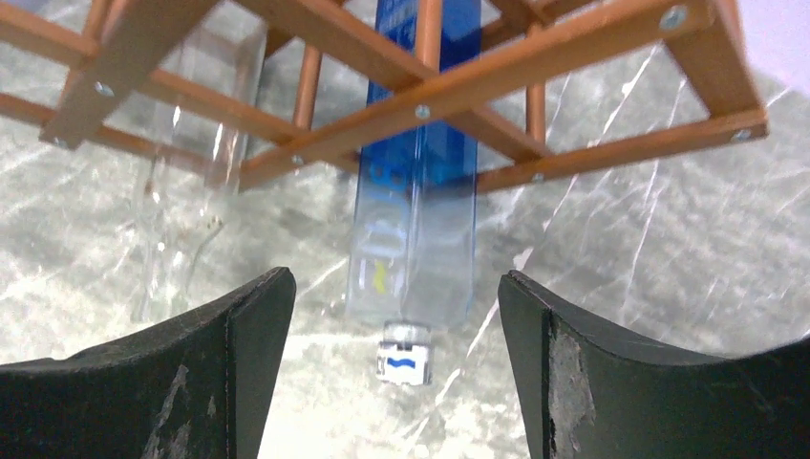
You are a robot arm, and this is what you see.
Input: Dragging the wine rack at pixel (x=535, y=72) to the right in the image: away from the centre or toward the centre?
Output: away from the centre
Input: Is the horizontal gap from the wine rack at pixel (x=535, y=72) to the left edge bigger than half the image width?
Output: yes
